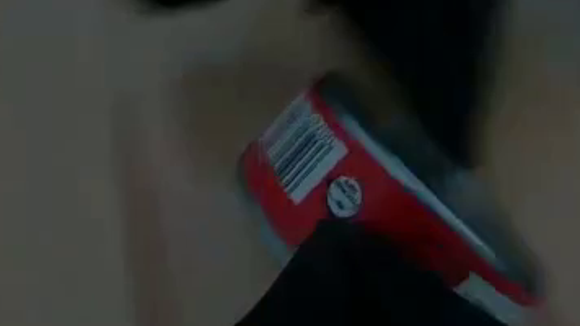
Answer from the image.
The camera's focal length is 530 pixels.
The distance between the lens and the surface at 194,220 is 18.9 cm.
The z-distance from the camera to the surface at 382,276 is 7.7 cm.
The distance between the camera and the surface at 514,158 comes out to 20.4 cm.
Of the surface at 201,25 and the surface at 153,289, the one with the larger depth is the surface at 201,25.
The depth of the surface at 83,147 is 19.8 cm.
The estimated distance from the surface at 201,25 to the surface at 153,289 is 10.7 cm.
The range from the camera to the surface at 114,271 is 18.2 cm.
